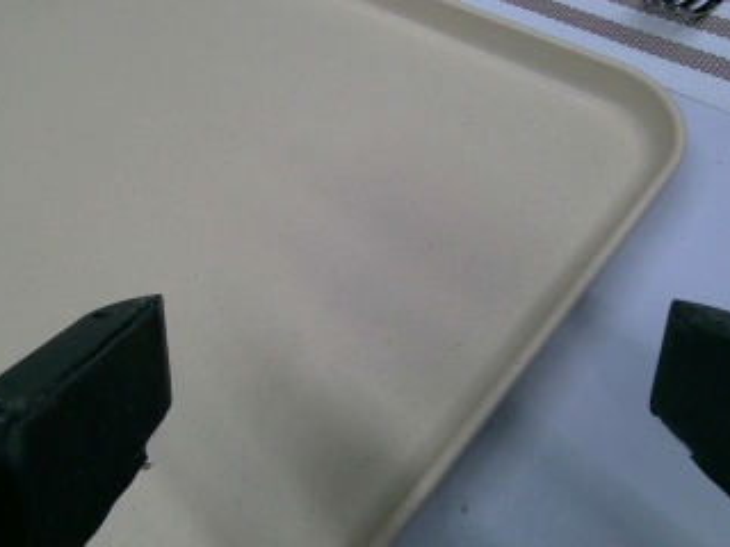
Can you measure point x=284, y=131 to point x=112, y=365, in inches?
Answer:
5
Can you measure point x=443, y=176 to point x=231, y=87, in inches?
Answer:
4
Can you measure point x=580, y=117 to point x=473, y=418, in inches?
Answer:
4
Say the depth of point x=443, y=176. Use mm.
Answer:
164
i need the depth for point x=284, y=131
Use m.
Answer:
0.18
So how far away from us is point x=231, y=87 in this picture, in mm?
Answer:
199
